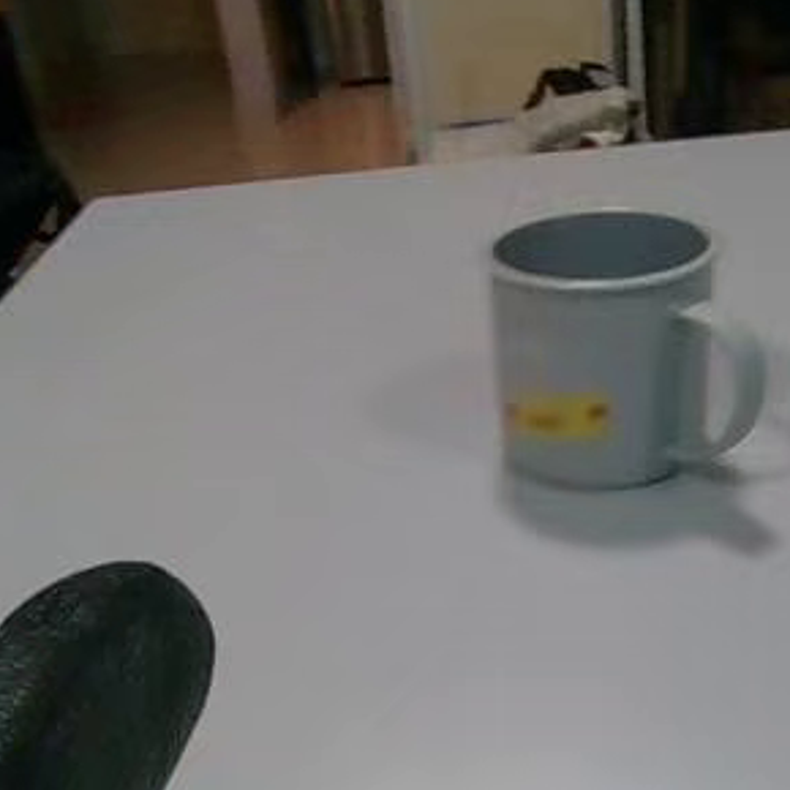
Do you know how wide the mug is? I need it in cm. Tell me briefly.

The real width of the mug is roughly 9 centimetres.

